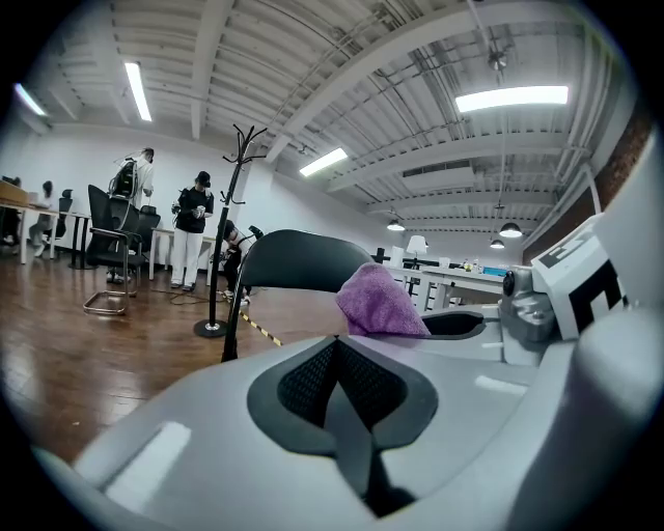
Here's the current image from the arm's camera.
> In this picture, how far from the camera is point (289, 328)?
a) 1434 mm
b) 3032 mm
a
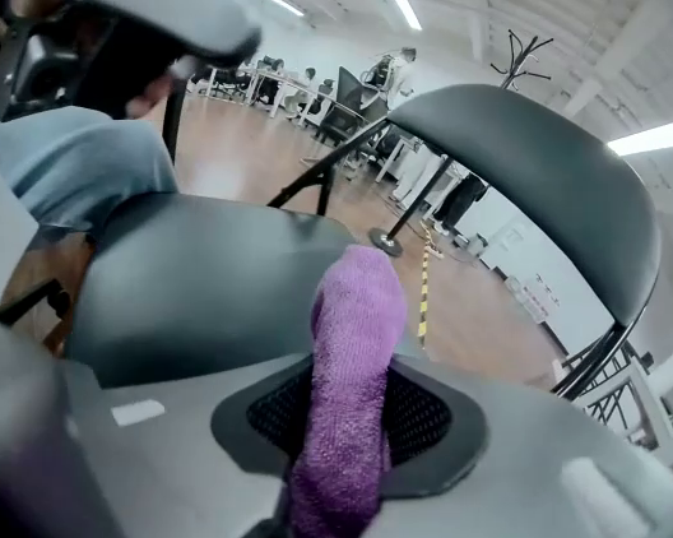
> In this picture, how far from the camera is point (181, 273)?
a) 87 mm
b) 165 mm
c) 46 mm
b
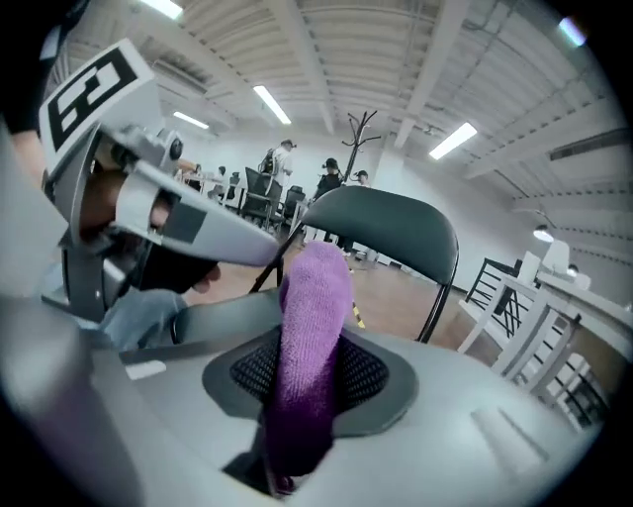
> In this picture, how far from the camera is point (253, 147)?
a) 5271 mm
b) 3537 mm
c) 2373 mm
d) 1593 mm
b
